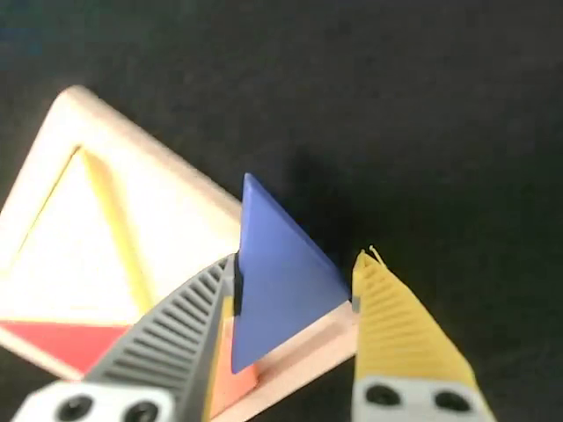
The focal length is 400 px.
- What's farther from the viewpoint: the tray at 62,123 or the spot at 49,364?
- The spot at 49,364 sits farther back.
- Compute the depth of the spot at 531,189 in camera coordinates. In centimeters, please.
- About 11.3 centimeters.
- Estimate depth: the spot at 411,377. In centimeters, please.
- The depth is 7.9 centimeters.
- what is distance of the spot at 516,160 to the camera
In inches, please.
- 4.3 inches, roughly.
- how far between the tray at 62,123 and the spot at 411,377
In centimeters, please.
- About 11.3 centimeters.
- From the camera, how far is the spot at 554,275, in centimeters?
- 12.5 centimeters, roughly.
